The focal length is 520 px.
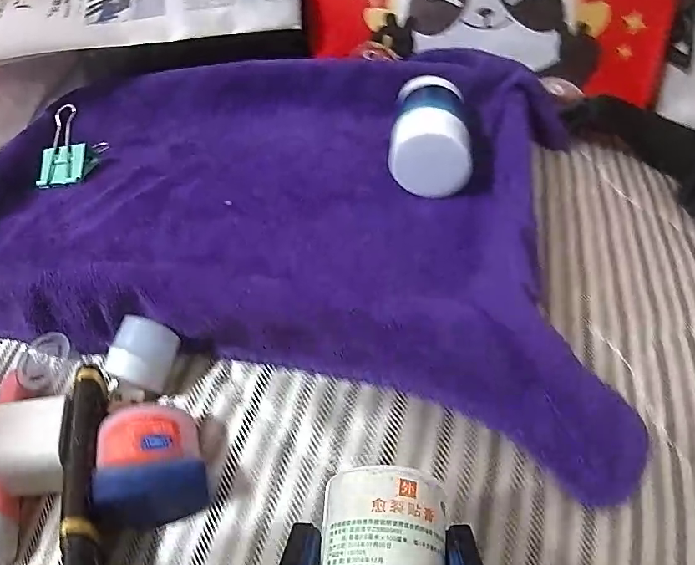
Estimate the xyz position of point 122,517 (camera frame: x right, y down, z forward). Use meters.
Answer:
(-0.069, 0.066, 0.132)

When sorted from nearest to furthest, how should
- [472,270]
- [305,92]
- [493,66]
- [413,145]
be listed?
[472,270] < [413,145] < [493,66] < [305,92]

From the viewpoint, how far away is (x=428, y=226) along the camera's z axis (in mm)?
222

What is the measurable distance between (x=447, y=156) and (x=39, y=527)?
0.217m

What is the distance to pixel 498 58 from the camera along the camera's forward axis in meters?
0.274

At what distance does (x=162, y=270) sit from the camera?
16.5 centimetres

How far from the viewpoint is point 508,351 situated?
0.133m

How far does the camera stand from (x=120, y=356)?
0.163 meters

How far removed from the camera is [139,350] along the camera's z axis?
0.536ft

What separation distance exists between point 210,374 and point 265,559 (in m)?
0.071

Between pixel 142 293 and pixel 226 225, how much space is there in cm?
7.8

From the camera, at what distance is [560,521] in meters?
0.127

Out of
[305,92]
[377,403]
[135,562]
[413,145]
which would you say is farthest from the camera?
[305,92]

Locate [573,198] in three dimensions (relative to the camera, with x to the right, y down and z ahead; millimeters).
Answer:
(113, -48, 245)

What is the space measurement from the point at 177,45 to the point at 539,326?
12.75 inches

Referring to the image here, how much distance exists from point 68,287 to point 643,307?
22.5 cm

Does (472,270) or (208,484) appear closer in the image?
(208,484)

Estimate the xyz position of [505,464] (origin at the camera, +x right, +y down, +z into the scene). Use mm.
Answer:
(48, 53, 142)

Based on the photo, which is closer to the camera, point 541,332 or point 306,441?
point 541,332

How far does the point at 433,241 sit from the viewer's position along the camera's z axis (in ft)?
0.702

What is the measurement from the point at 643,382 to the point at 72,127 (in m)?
0.395

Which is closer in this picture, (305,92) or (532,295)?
(532,295)

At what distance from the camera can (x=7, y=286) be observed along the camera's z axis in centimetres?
18.1
